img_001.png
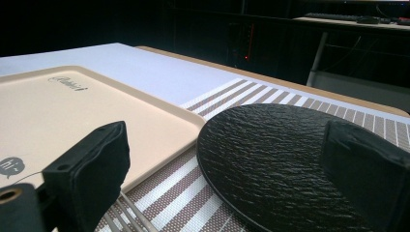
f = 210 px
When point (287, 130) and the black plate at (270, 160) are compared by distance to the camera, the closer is the black plate at (270, 160).
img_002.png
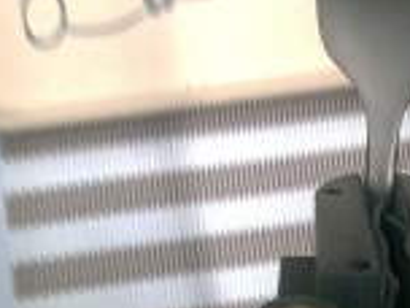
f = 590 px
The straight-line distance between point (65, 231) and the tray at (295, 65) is ninety-three millimetres.
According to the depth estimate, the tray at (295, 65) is two hundred one millimetres from the camera.
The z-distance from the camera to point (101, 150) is two hundred four millimetres.
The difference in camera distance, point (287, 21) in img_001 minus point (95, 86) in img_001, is seven hundred fifty-nine millimetres.
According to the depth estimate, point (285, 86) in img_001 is four hundred fifty millimetres from the camera.
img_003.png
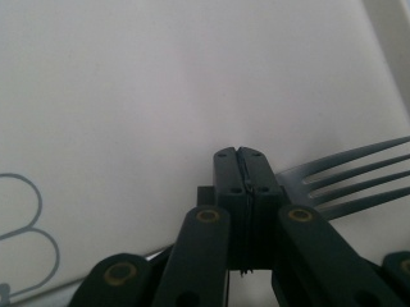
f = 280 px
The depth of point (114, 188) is one hundred fourteen millimetres.
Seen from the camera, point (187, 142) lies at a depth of one hundred fifteen millimetres.
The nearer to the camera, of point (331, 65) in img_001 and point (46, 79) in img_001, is point (46, 79) in img_001.
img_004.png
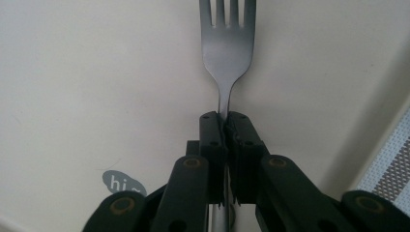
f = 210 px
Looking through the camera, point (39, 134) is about one hundred forty-seven millimetres away.
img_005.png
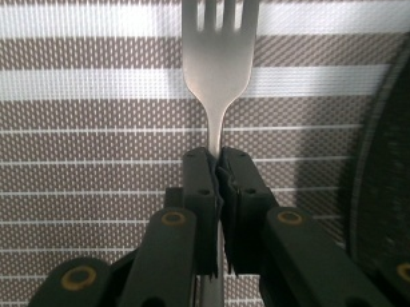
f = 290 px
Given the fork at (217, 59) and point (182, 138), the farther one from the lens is point (182, 138).
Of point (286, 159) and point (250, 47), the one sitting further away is point (286, 159).
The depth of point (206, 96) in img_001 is three hundred seventy millimetres.
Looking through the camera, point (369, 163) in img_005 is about one hundred two millimetres away.
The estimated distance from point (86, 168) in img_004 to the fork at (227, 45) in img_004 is one hundred twenty-six millimetres.
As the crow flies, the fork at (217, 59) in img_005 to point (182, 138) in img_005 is thirty-eight millimetres.
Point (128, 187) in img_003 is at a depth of one hundred fourteen millimetres.
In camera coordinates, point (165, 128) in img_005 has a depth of one hundred fifteen millimetres.
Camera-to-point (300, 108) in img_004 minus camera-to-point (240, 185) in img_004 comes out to thirty-five millimetres.
